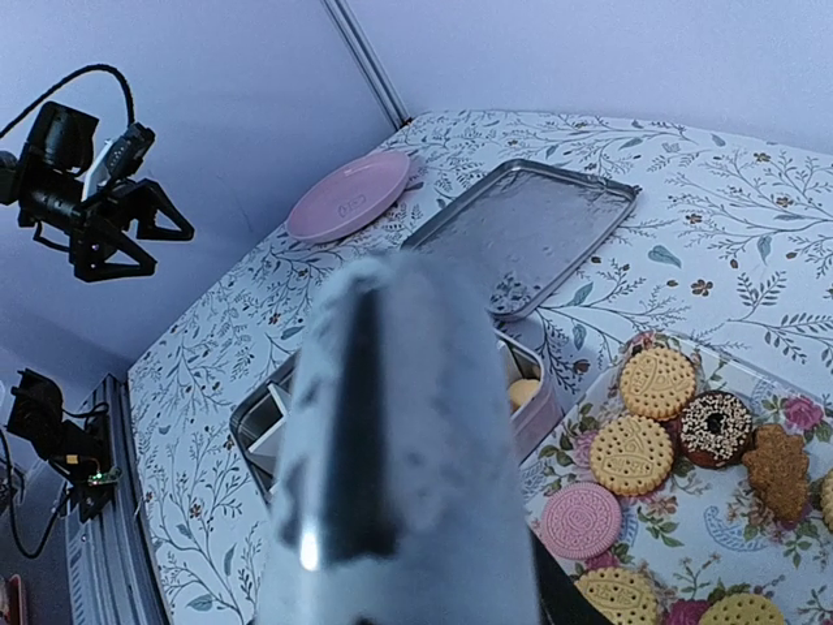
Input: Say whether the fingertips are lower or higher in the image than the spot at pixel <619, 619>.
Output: higher
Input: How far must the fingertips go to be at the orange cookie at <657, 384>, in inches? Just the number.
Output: 7.7
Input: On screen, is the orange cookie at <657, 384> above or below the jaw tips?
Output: above
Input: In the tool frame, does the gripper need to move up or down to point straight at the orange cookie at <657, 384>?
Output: down
